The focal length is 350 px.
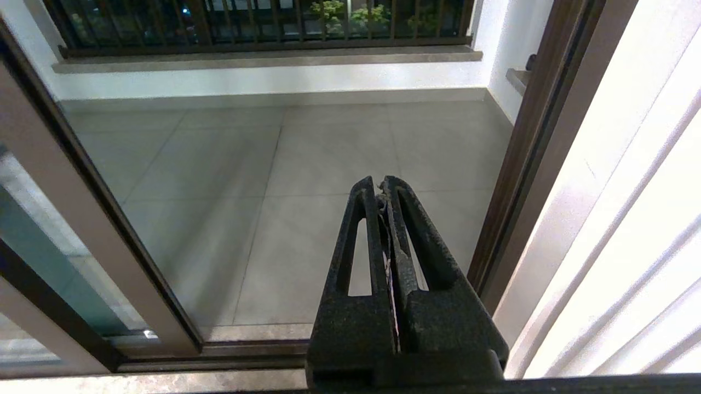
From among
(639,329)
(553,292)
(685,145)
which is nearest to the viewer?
(685,145)

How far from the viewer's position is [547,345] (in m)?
0.608

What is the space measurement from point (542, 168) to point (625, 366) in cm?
28.1

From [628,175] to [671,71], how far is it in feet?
0.367

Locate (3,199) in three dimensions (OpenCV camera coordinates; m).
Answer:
(-0.611, 0.001, 0.610)

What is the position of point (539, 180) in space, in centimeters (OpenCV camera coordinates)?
(27.7, -2.8, 51.5)

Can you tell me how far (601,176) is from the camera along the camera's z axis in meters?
0.416

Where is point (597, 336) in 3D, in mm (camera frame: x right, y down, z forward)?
(348, 196, 492)

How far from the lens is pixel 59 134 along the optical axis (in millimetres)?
535

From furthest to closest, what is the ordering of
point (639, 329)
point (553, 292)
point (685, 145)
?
point (553, 292), point (639, 329), point (685, 145)

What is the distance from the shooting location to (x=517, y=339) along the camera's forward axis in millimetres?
692

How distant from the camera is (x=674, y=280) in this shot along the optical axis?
1.202 feet

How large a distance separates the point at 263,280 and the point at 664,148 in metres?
1.096

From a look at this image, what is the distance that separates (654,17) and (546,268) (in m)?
0.361

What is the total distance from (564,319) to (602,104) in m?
0.337

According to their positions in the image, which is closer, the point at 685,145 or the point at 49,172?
the point at 685,145

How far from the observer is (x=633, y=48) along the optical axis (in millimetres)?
349

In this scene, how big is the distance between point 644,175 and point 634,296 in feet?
0.504

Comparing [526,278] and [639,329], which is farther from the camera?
[526,278]

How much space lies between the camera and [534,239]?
571 millimetres

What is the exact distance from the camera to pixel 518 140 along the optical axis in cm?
54.5

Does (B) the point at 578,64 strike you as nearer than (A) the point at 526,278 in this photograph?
Yes

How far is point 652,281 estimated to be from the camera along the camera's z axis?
391 mm
